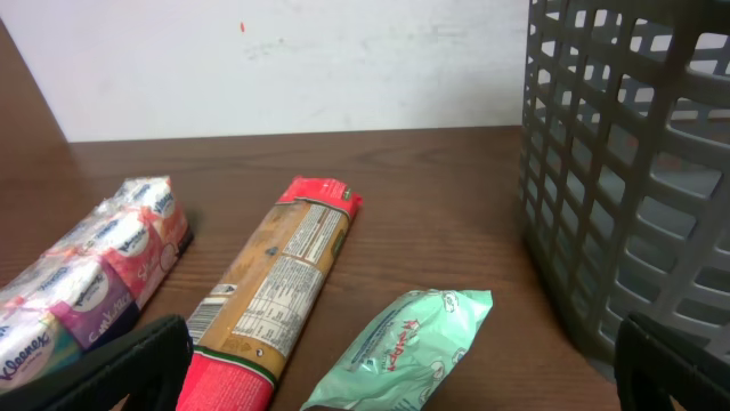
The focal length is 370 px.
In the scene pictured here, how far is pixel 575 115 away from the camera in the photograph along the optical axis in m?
0.217

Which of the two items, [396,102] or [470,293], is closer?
[470,293]

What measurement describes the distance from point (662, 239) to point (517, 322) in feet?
0.483

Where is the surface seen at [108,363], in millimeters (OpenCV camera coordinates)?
(-47, 29, 67)

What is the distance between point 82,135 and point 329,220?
1.797 ft

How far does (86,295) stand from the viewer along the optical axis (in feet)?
0.848

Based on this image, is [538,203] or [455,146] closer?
[538,203]

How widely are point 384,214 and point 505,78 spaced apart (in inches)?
12.21

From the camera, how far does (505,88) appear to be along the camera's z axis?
56.7cm

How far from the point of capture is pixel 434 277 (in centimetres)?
33.5

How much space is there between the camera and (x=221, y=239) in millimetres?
399

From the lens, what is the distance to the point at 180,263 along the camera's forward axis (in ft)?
1.211

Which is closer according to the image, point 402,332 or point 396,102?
point 402,332

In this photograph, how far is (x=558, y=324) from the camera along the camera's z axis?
286mm

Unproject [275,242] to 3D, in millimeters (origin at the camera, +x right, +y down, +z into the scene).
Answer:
(-84, 33, 339)

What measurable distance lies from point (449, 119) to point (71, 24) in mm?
585

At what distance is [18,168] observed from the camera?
561 millimetres

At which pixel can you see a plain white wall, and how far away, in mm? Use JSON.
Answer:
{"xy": [286, 57], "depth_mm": 554}
